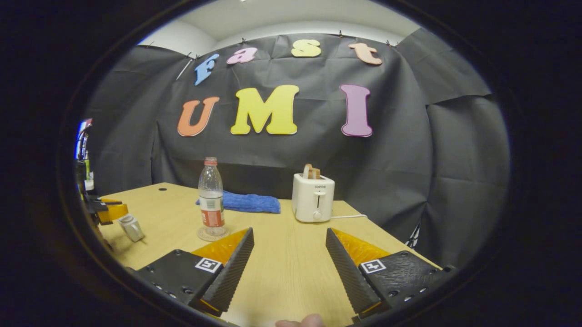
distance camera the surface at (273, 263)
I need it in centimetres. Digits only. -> 25.1
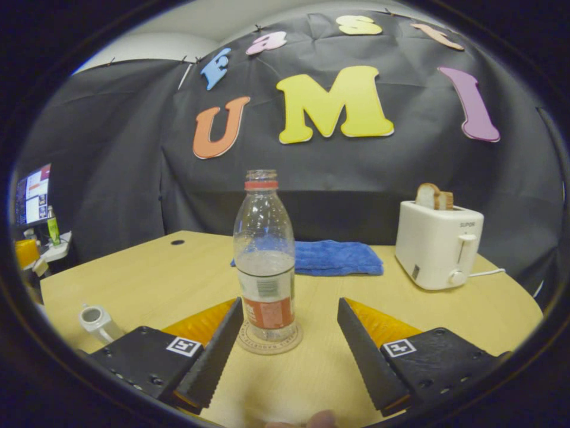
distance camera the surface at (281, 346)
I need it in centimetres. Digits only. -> 18.9
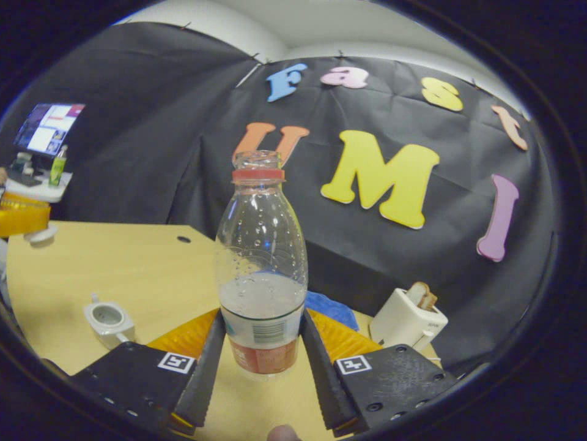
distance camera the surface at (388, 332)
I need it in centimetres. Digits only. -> 36.9
